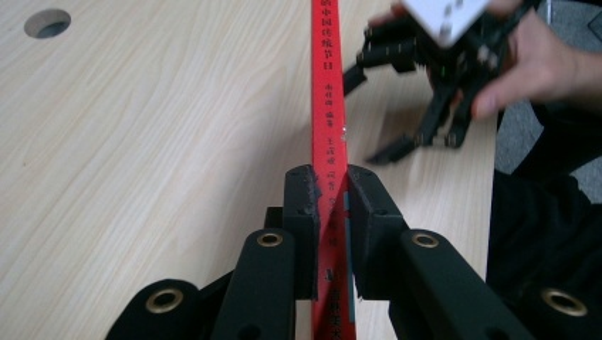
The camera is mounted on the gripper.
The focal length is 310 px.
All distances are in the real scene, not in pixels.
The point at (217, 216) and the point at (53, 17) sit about 33 cm from each other.
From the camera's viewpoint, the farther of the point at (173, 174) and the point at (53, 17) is the point at (53, 17).
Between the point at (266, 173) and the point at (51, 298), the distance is 19 cm.
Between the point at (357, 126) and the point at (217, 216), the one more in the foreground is the point at (217, 216).
